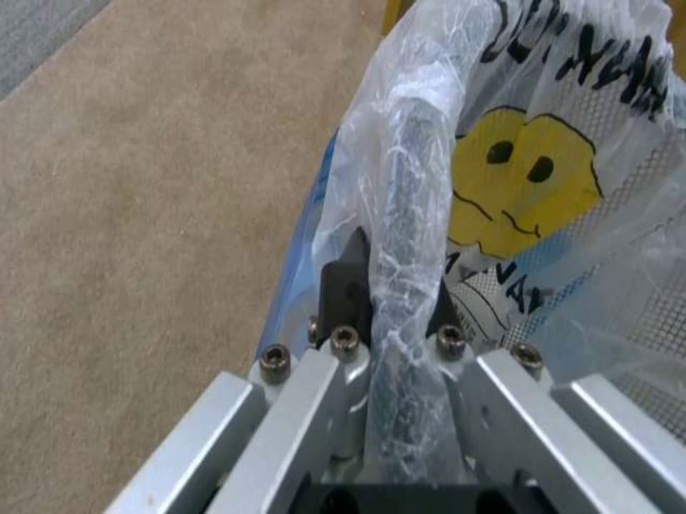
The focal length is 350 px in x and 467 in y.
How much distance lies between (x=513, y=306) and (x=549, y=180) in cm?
7.7

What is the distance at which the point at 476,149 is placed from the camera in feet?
0.60

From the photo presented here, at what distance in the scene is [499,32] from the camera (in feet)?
0.44

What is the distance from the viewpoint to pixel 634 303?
0.19m

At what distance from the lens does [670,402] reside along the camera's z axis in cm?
18.2

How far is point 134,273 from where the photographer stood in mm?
464

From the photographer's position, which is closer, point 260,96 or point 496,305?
point 496,305

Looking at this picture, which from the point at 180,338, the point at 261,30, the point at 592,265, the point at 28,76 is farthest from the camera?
the point at 261,30

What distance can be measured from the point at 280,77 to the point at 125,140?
29.0 cm

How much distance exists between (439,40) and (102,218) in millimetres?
536

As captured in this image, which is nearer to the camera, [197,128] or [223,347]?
[223,347]

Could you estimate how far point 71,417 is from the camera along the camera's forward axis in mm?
381

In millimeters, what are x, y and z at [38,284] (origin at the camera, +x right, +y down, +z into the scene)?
(-390, 24, 437)

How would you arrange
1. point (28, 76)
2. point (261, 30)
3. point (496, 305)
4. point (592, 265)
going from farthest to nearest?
point (261, 30) → point (28, 76) → point (496, 305) → point (592, 265)

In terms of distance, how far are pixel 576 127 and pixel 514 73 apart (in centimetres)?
4.0

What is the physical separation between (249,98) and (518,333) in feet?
1.86

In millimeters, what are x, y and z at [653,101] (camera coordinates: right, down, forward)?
(133, -52, 151)

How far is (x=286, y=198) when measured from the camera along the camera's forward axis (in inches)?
21.99

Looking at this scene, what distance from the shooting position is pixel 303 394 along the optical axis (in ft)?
0.26

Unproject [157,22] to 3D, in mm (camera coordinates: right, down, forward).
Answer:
(-382, -362, 701)

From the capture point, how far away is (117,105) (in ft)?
1.93

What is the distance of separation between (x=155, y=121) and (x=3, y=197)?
0.22m
